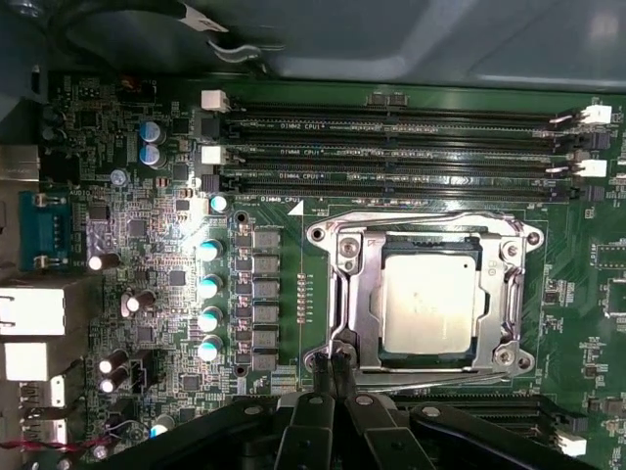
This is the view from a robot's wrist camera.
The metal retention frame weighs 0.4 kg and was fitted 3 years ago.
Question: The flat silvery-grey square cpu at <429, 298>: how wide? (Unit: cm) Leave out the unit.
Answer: 4

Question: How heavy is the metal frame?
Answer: 0.4 kg

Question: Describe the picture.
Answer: A black gripper reaches over a green circuit board with a silvery processor in a metal frame, long black memory slots and many small components.

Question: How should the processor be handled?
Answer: Hold it by its edges and avoid touching the contacts underneath.

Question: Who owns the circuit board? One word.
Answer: Unknown

